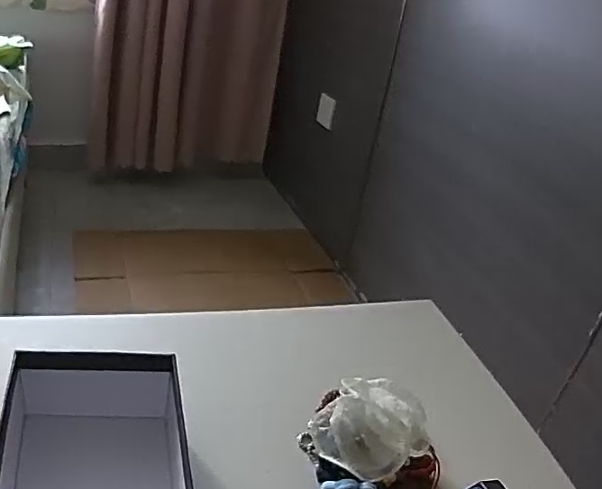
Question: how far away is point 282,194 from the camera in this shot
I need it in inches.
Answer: I'd say 72.0 in.

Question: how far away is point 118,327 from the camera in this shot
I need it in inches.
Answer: I'd say 17.0 in.

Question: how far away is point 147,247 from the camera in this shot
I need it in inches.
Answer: I'd say 55.7 in.

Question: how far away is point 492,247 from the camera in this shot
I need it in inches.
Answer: I'd say 37.3 in.

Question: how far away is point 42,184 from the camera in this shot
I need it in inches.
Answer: I'd say 64.5 in.

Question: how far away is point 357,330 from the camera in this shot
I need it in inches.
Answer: I'd say 19.4 in.

